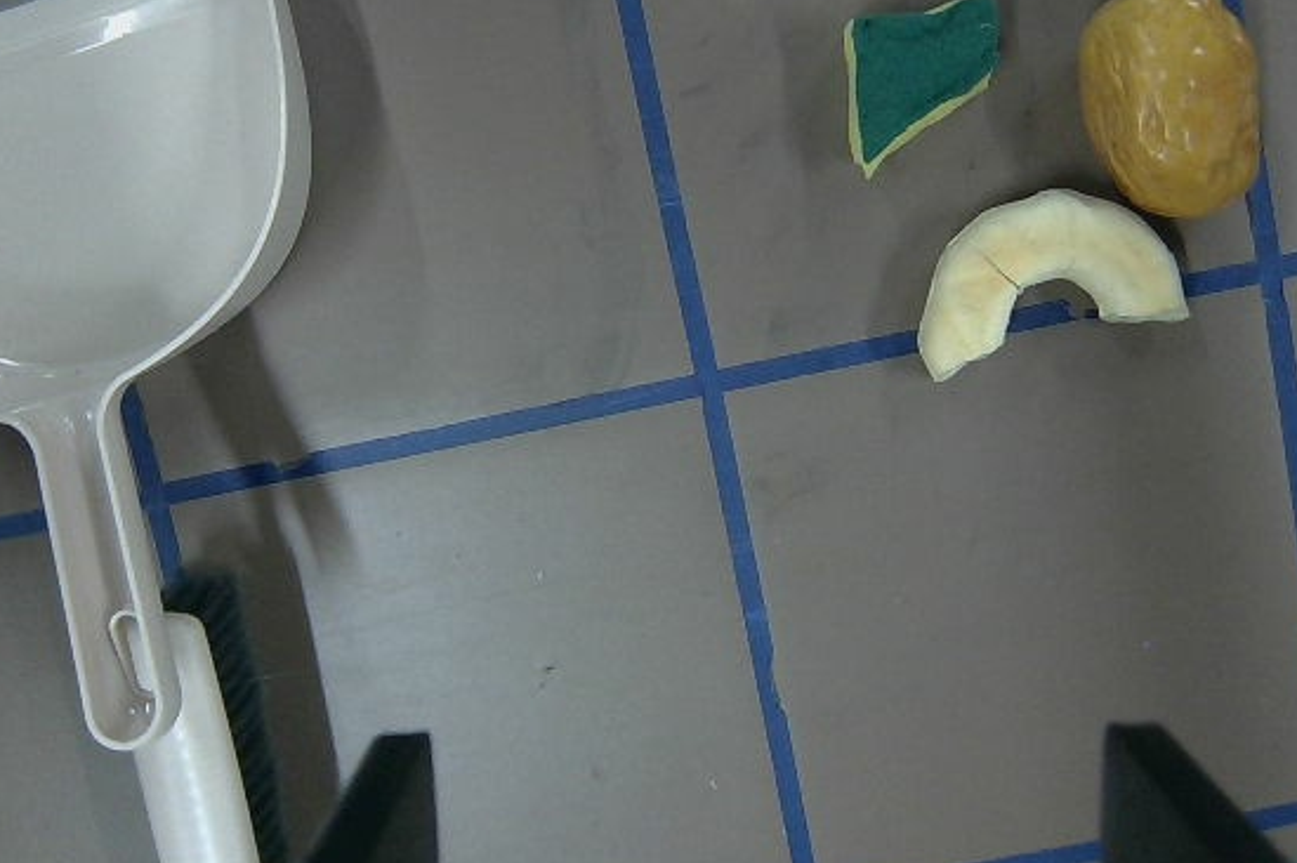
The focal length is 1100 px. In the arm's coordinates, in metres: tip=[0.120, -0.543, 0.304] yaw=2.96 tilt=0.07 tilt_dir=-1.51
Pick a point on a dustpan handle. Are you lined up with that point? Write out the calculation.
Dustpan handle: at (100, 534)
Where the gripper would land: (730, 468)
Error right in the image ~ -0.231 m
Error up in the image ~ -0.009 m
Image right, in the arm's axes = (cos(yaw), sin(yaw)) = (cos(2.96), sin(2.96)) = (-0.984, 0.181)
Image up, in the arm's axes = (-sin(yaw), cos(yaw)) = (-0.181, -0.984)
Move = error right * image right + error up * image up = -0.231 * (-0.984, 0.181) + (-0.009) * (-0.181, -0.984) = (0.229, -0.033) m
Goal = tip + move = (0.120, -0.543) + (0.229, -0.033) = (0.349, -0.576) m
Distance to move = sqrt(0.229**2 + (-0.033)**2) = 0.231 m
Lined up (within 0.02 m)? 0.231 >= 0.02, so no
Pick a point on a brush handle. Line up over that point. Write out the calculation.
Brush handle: at (189, 769)
Where the gripper would land: (730, 468)
Error right in the image ~ -0.213 m
Error up in the image ~ -0.105 m
Image right, in the arm's axes = (cos(yaw), sin(yaw)) = (cos(2.96), sin(2.96)) = (-0.984, 0.181)
Image up, in the arm's axes = (-sin(yaw), cos(yaw)) = (-0.181, -0.984)
Move = error right * image right + error up * image up = -0.213 * (-0.984, 0.181) + (-0.105) * (-0.181, -0.984) = (0.229, 0.065) m
Goal = tip + move = (0.120, -0.543) + (0.229, 0.065) = (0.349, -0.478) m
Distance to move = sqrt(0.229**2 + 0.065**2) = 0.238 m
Lined up already (within 0.02 m)? 0.238 >= 0.02, so no
